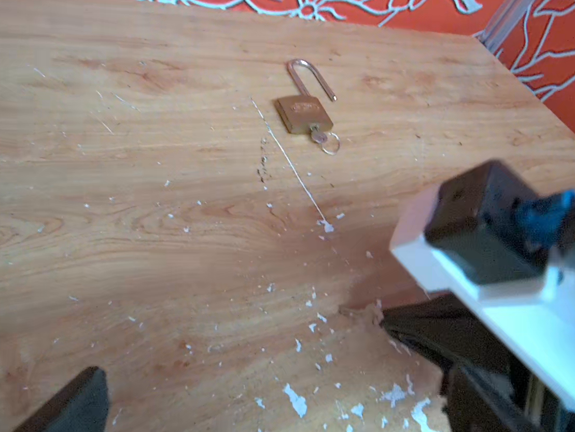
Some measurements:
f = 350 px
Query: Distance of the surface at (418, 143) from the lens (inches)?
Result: Roughly 17.9 in from the viewpoint.
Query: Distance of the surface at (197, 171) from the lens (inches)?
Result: Roughly 12.7 in from the viewpoint.
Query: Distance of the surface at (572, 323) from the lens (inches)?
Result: Roughly 6.1 in from the viewpoint.
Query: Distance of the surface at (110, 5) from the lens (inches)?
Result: Roughly 16.4 in from the viewpoint.
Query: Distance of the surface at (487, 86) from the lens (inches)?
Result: Roughly 24.1 in from the viewpoint.
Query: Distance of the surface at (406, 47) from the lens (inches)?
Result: Roughly 23.8 in from the viewpoint.
